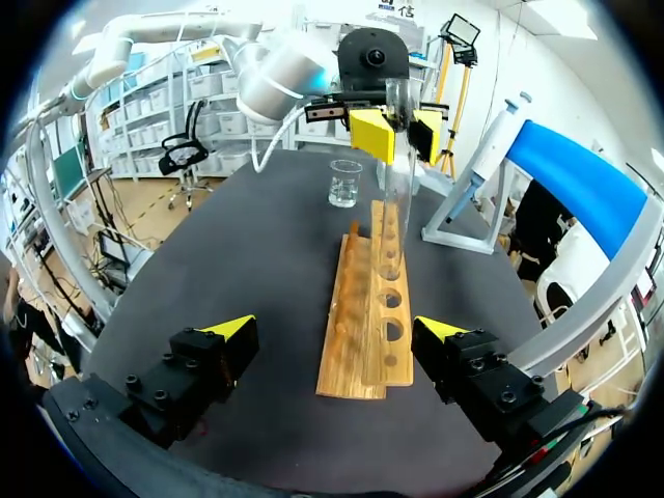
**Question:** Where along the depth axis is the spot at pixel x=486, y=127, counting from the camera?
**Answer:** 173.0 centimetres

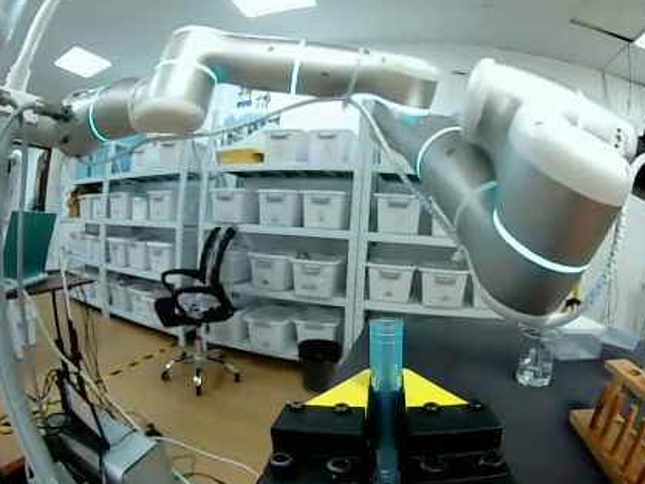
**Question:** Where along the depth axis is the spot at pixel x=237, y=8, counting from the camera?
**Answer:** 207.5 centimetres

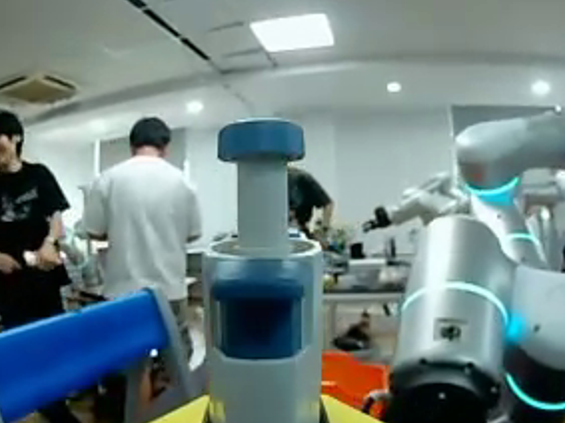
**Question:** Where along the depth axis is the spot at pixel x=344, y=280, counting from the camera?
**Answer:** 208.7 centimetres

